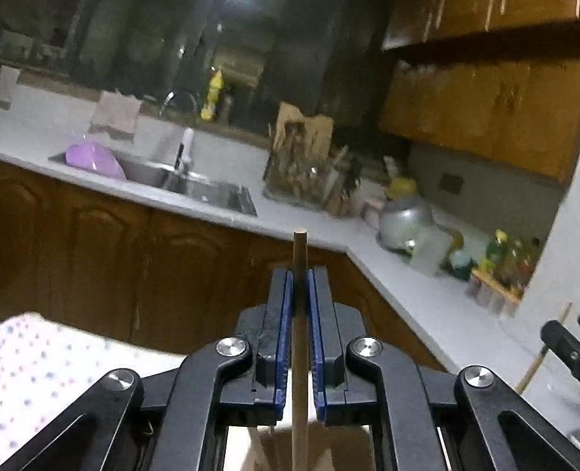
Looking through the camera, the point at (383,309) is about 1.029 metres away.
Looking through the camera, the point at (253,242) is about 1.274 metres away.
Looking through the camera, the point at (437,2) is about 1.243 metres away.
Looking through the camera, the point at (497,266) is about 1.181 metres away.
